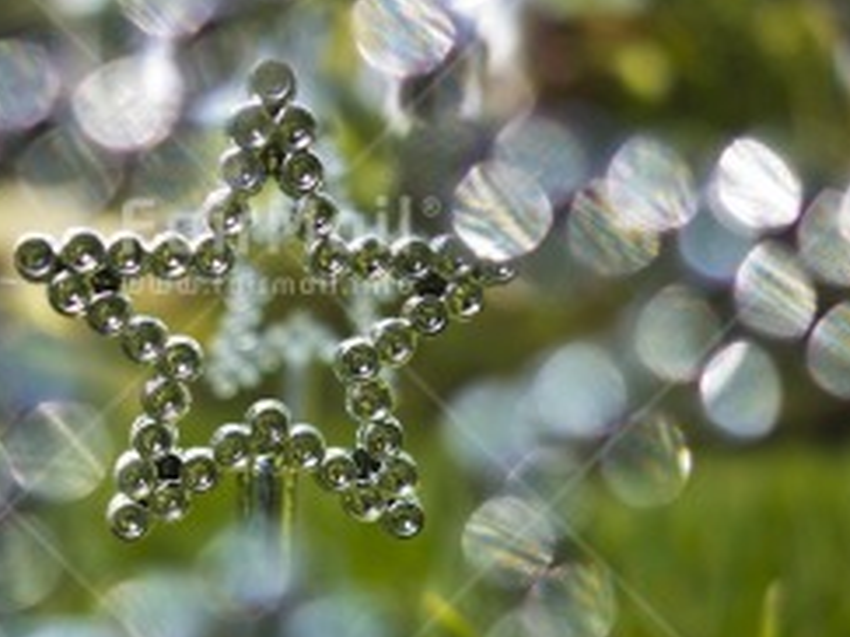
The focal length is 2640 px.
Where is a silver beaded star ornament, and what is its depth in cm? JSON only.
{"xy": [215, 260], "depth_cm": 35.6}
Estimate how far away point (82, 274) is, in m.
0.357
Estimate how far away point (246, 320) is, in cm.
37.1
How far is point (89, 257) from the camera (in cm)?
35.7
